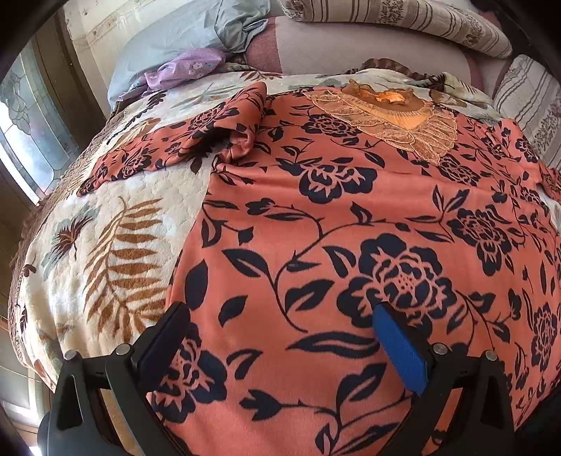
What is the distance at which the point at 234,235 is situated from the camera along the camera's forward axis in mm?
152

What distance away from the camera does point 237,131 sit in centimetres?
19.9

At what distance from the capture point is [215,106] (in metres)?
0.32

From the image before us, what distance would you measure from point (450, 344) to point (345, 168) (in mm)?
152

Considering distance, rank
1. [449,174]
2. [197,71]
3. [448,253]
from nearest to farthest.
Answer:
[448,253] < [449,174] < [197,71]

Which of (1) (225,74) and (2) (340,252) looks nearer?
(2) (340,252)

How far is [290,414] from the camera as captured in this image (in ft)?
0.29

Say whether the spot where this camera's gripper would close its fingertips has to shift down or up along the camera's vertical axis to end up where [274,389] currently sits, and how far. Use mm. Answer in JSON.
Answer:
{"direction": "down", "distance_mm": 45}

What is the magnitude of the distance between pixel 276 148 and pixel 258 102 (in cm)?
7.5

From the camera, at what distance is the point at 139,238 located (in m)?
0.17

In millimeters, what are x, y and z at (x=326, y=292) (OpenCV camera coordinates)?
(28, 30, 122)

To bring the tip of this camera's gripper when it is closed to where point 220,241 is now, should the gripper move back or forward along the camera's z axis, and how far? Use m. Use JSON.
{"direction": "forward", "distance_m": 0.021}

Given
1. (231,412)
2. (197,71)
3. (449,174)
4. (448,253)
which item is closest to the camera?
(231,412)

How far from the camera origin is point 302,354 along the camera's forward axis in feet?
0.34

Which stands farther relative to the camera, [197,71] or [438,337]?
[197,71]

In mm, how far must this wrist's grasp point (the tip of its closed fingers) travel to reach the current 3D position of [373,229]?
76

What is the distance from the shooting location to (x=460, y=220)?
133mm

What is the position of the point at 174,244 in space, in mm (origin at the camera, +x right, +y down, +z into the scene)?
(-88, 3, 166)

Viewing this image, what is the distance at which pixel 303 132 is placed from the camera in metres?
0.24

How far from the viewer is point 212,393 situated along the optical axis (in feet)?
0.32

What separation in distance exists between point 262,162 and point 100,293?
0.20m

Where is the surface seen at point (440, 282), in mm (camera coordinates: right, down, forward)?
(101, 26, 105)

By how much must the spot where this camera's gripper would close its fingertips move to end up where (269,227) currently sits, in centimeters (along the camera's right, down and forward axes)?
(-0.7, -4.4, 2.0)

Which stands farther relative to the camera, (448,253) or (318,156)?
(318,156)

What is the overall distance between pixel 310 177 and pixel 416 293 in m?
0.12

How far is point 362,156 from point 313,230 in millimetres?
118
